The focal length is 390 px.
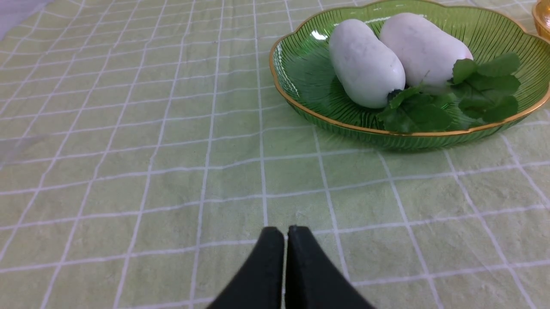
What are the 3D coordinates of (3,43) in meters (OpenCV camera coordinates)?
(-0.399, -0.170, 0.567)

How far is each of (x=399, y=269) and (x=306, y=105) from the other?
181 mm

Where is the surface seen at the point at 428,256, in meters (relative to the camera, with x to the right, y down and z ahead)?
(0.094, 0.061, 0.243)

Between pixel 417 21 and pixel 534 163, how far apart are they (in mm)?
166

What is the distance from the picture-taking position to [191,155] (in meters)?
0.339

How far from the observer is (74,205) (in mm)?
309

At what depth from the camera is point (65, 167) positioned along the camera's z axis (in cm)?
34.6

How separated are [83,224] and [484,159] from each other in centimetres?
30.8

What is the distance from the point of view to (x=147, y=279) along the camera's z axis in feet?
0.827

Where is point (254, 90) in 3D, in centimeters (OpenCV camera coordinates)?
(-2.4, -7.3, 40.8)

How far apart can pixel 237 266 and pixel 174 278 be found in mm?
41

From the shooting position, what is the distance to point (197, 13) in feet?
1.891

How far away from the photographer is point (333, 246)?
25.5cm

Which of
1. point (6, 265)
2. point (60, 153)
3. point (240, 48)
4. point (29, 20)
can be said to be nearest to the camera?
point (6, 265)

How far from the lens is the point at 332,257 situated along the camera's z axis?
0.817 ft

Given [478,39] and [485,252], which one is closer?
[485,252]

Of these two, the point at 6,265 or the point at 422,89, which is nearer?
the point at 6,265

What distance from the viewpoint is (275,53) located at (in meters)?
0.380

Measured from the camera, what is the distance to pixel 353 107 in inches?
14.33

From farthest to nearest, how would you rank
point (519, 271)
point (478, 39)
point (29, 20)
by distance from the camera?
point (29, 20) > point (478, 39) > point (519, 271)

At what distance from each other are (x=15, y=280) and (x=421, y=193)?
0.943ft

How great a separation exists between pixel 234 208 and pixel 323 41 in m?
0.233

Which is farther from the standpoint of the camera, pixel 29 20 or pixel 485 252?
pixel 29 20
